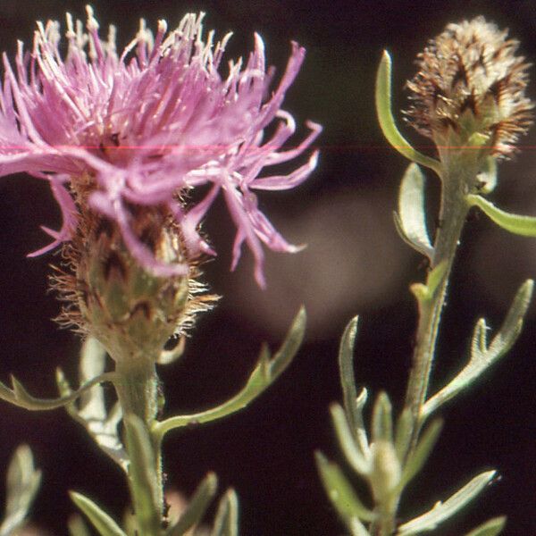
Give an estimate of the distance between the green leaf near (252, 386) and the green stem near (435, 303). Give it in millimetres. No need to be exact. Say it as you would aloud. sixteen millimetres
Work out how far the green stem near (435, 303) is from the camera's viewpoint. Give it in millimetres. No need to be exact. Say it as you would aloud. ninety-eight millimetres
Is the gap between the camera and the green leaf near (252, 386) smaller than 200 millimetres? yep
Distance of the surface at (444, 66) from the lens (millimetres)? No need to be exact. Say it as you would aloud. one hundred four millimetres
How far is the surface at (491, 89) from me, looking through this camera (millimetres)? No need to be exact. Say it as you would aloud. one hundred two millimetres
How much is the distance from the surface at (444, 66) to the surface at (491, 89) (millimetres)? No need to be exact. Say it as you would aloud. four millimetres
